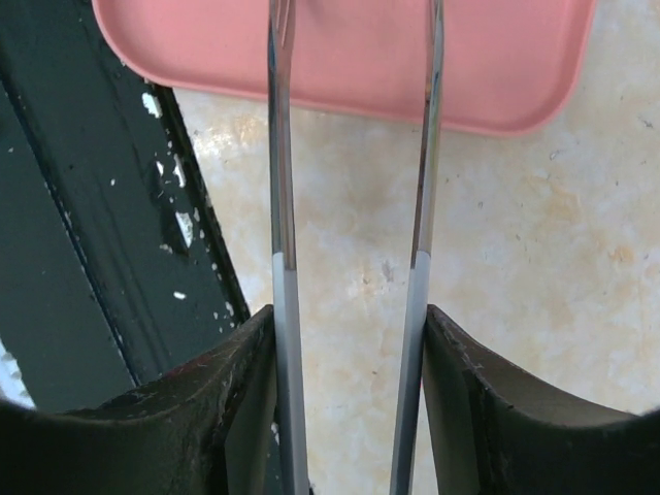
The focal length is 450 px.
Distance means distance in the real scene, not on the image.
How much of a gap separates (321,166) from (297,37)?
60 millimetres

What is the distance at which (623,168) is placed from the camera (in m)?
0.23

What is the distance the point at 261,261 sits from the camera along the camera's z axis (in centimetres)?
23.7

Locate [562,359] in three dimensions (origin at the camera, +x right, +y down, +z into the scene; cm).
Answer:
(13.8, 6.6, 25.3)

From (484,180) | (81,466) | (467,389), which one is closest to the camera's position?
(81,466)

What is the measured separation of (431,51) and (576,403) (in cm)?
18.5

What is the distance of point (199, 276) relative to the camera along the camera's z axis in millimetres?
237

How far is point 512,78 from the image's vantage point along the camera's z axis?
0.700 feet

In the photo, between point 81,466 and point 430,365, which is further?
point 430,365

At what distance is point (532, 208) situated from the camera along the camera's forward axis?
232mm

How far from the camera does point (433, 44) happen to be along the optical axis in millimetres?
210

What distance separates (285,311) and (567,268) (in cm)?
18.2

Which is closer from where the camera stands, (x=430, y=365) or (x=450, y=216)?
(x=430, y=365)

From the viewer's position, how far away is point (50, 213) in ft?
0.73

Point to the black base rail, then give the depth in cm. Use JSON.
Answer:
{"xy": [52, 205], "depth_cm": 22.1}

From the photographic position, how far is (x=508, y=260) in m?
0.24

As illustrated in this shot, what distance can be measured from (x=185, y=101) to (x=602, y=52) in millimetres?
208

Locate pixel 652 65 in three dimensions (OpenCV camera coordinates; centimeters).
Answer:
(16.5, -9.4, 21.5)
